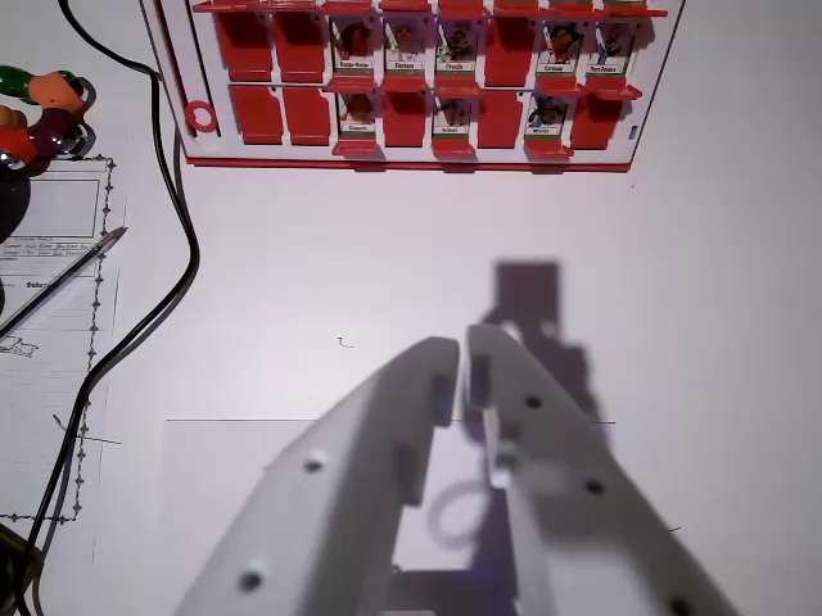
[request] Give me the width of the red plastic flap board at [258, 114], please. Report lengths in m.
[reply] It's about 0.029 m across.
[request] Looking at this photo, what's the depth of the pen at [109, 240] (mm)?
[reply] 309 mm from the camera.
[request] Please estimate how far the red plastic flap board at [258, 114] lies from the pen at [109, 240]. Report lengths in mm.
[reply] Approximately 136 mm.
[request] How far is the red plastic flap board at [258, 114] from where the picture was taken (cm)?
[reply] Looks like 29.3 cm.
